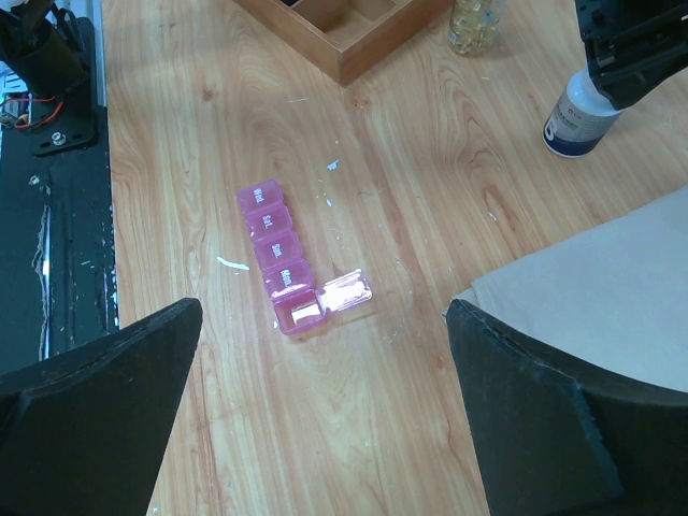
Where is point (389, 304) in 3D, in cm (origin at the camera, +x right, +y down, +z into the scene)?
(4.2, 4.2, 35.9)

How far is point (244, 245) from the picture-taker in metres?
0.390

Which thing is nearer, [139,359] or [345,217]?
[139,359]

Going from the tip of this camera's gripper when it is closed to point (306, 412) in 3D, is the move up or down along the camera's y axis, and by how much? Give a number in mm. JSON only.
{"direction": "down", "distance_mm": 105}

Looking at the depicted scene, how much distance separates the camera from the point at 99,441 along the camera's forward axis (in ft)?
0.293

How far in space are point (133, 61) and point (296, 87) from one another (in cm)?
20.7

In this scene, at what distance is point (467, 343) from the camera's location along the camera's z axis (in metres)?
0.128

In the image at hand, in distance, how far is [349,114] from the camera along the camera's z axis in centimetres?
43.9

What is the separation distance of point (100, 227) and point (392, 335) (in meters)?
0.303

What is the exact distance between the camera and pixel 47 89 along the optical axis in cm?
45.1

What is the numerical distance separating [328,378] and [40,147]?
0.394 m

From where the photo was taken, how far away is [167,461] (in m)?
0.325

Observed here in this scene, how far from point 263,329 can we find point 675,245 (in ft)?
1.137

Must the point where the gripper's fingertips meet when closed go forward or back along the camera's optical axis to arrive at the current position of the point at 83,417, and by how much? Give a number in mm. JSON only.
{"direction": "back", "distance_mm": 65}

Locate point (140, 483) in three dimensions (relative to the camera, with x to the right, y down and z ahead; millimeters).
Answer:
(-52, 59, 107)

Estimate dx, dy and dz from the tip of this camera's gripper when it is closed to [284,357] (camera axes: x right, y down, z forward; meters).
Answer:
(-0.041, 0.066, 0.200)

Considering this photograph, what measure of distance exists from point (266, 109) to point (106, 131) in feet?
0.584

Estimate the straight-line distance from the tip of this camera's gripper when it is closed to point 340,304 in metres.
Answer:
0.194

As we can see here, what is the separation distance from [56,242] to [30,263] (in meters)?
0.030

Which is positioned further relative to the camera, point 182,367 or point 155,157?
point 155,157

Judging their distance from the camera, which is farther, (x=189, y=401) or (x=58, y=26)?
(x=58, y=26)

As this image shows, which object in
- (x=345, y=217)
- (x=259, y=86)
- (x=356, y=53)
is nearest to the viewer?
(x=345, y=217)

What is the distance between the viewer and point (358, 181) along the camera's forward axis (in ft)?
1.337

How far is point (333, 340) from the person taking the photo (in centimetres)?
35.1

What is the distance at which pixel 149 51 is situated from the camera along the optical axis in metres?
0.499

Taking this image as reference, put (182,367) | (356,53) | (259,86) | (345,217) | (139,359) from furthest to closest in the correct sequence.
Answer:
(259,86) > (356,53) > (345,217) > (182,367) > (139,359)

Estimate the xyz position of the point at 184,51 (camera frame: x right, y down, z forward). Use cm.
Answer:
(-18.6, -24.3, 49.4)
